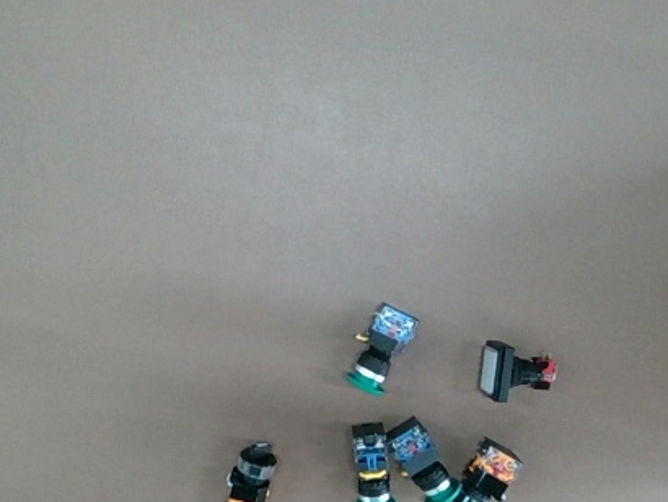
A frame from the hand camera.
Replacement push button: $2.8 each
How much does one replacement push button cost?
$2.8

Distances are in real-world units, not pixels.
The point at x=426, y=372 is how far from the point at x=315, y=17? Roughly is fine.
Between the point at x=315, y=17 and the point at x=426, y=372, the distance is 333 mm.

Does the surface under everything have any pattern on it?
No, it looks plain and has no obvious pattern.

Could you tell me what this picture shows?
Several small electrical parts that look like push buttons and switches are scattered across the lower part of a plain grey-brown surface.

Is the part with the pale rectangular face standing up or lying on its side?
Lying on its side

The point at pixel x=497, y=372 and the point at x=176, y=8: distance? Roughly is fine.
Taking depth into account, the point at pixel x=497, y=372 and the point at x=176, y=8 are 426 mm apart.

